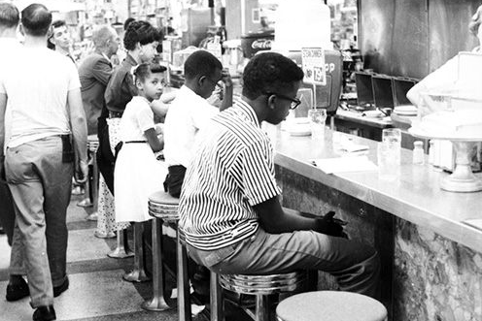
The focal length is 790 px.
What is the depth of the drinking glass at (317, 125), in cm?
478.9
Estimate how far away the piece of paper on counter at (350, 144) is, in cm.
417.2
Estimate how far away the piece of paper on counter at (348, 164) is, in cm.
366.7
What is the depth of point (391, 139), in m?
3.625
